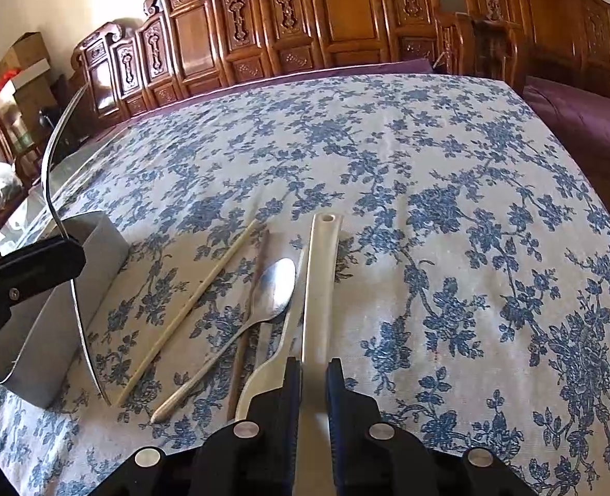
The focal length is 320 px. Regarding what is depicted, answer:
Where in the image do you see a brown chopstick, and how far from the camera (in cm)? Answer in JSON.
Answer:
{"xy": [241, 354], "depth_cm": 19.7}

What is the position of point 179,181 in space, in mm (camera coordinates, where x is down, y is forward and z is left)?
(-94, 403, 169)

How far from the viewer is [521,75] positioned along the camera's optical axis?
526 millimetres

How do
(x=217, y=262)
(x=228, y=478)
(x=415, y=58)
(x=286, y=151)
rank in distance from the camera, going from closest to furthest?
(x=228, y=478), (x=217, y=262), (x=286, y=151), (x=415, y=58)

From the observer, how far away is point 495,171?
281 mm

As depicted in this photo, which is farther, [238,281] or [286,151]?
[286,151]

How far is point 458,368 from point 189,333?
185mm

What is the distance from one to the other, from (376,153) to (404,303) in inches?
7.92

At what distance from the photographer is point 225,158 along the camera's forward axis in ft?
1.342

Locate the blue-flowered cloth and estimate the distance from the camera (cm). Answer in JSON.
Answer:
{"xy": [470, 251], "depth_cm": 21.6}

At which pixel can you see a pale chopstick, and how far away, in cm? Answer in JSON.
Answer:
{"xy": [189, 306], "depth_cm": 23.3}

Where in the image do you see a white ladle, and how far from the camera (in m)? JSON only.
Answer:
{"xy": [315, 303], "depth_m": 0.127}

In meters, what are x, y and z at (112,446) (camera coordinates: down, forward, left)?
(0.133, 0.160, 0.138)

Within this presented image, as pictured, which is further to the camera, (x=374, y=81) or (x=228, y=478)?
(x=374, y=81)

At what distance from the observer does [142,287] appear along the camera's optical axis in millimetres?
268

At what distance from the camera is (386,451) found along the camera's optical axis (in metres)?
0.064

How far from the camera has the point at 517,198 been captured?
0.810ft

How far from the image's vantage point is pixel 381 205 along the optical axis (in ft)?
0.893

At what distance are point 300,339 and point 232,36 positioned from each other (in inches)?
56.15

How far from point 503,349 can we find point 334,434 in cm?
13.9

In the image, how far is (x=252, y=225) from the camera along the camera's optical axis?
0.942 feet
